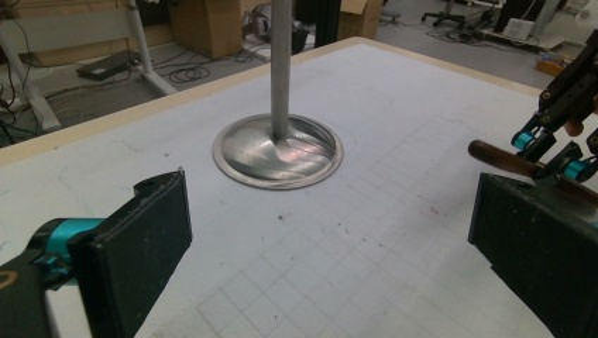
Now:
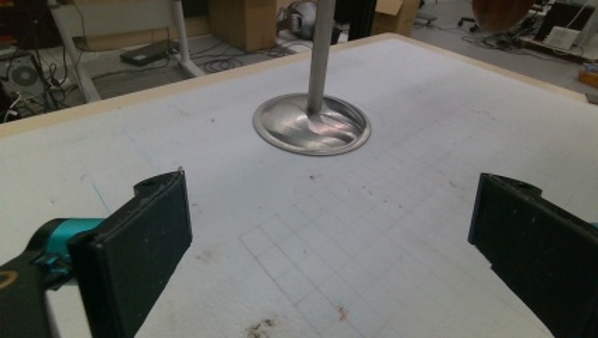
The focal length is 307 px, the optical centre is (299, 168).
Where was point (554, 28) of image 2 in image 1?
[511, 20]
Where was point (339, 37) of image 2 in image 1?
[306, 40]
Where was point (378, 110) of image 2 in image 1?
[349, 127]
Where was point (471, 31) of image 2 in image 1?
[434, 26]
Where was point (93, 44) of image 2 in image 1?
[46, 59]
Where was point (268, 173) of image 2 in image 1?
[231, 217]
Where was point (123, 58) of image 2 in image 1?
[80, 73]
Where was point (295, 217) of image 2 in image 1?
[263, 272]
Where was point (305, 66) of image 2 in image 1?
[266, 84]
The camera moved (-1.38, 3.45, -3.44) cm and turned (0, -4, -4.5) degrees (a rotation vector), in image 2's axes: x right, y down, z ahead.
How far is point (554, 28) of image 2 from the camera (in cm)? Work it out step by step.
Match in image 1: (511, 20)
Lens distortion: small
With the camera's turn undone = (511, 20) rotated by (0, 4, 4.5) degrees = (556, 31)
Shift in y = 31 − 28 = 3 px, too small to triangulate
Depth ≈ 265.0 cm
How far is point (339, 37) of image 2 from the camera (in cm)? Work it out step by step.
Match in image 1: (306, 40)
Lens distortion: small
With the camera's turn undone = (306, 40) rotated by (0, 4, 4.5) degrees = (338, 41)
Shift in y = 41 − 37 = 4 px, too small to triangulate
Depth ≈ 246.0 cm
